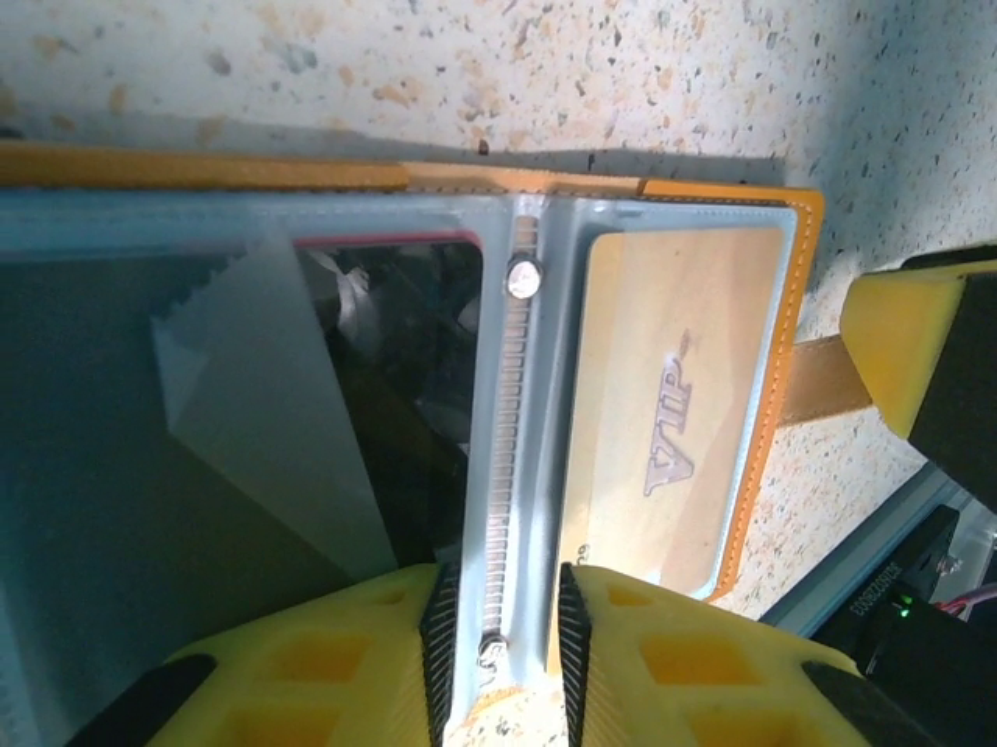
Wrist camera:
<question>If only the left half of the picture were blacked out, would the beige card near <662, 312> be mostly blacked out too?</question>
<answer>no</answer>
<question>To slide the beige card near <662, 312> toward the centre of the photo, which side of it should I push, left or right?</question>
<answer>right</answer>
